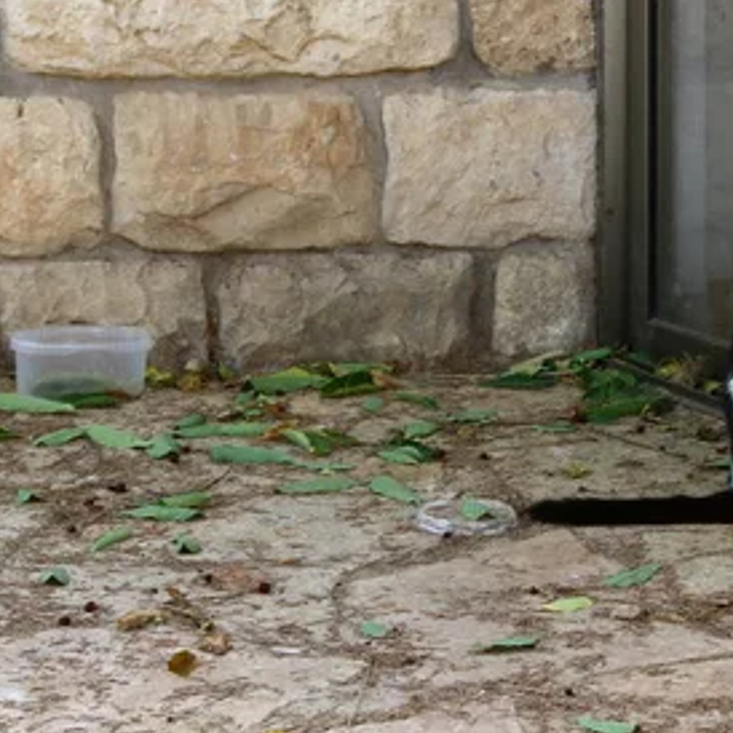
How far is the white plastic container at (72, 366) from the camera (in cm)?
495.7
